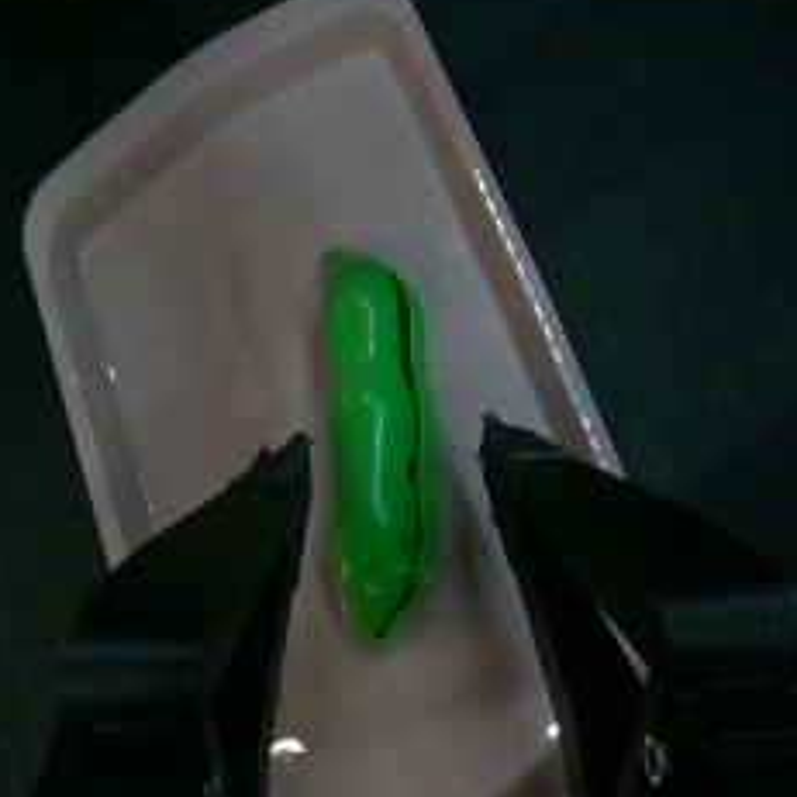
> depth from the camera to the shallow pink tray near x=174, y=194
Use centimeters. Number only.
21.3
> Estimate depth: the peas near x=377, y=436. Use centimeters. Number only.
15.9
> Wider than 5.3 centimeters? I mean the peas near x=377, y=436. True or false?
false
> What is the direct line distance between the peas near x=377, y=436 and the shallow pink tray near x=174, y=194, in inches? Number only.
4.6
